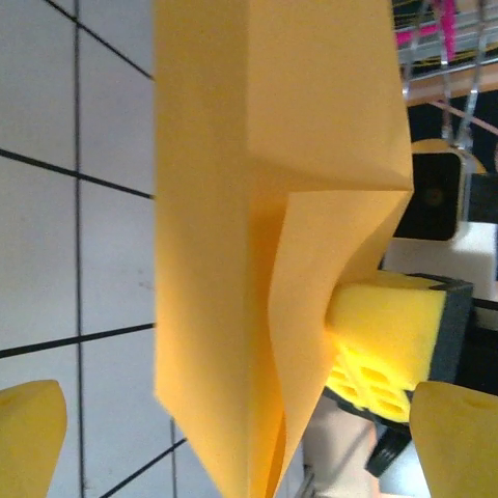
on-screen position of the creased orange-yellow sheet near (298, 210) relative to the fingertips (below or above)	above
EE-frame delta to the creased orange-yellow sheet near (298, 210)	right: 0.016m, up: 0.034m, forward: 0.033m
